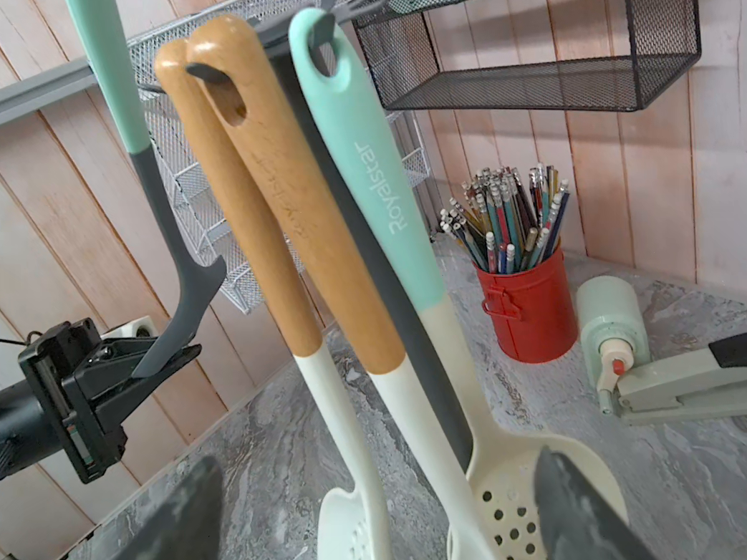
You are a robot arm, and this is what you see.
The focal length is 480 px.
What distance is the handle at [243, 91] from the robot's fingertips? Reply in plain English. That's about 4.2 inches.
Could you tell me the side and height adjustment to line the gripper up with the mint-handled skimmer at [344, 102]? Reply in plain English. Roughly 0.6 inches to the left and 1.9 inches up.
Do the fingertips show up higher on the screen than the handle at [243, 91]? No.
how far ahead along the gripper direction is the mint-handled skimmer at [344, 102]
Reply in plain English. It's 3.4 inches.
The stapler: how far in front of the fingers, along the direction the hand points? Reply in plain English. Approx. 9.5 inches.
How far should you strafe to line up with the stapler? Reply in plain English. Approximately 11.6 inches to the right.
